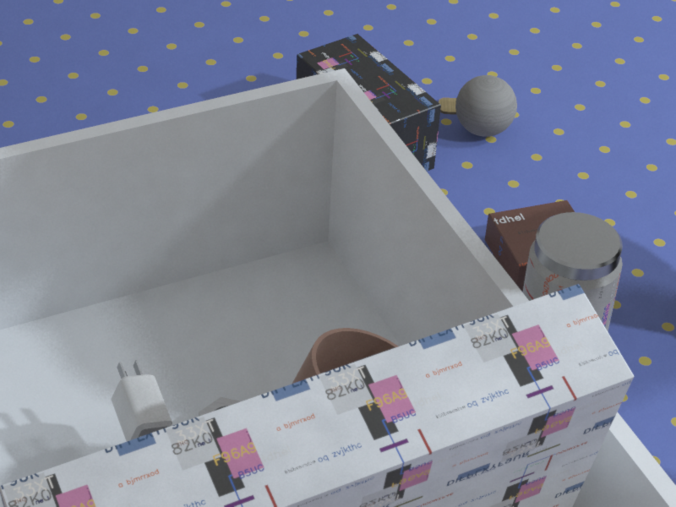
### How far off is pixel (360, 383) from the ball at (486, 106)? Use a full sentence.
The ball at (486, 106) and pixel (360, 383) are 2.2ft apart.

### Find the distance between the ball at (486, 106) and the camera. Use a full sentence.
In this image, the depth of the ball at (486, 106) is roughly 4.7ft.

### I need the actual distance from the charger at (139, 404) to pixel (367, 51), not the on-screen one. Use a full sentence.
The estimated distance from pixel (367, 51) to the charger at (139, 404) is 1.6ft.

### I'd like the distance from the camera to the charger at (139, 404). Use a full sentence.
From the viewpoint of this photo, the charger at (139, 404) is 3.6ft away.

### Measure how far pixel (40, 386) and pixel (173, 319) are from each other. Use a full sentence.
Taking depth into account, pixel (40, 386) and pixel (173, 319) are 0.4ft apart.

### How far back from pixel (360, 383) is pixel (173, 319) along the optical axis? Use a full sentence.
The depth offset of pixel (173, 319) relative to pixel (360, 383) is 1.6ft.

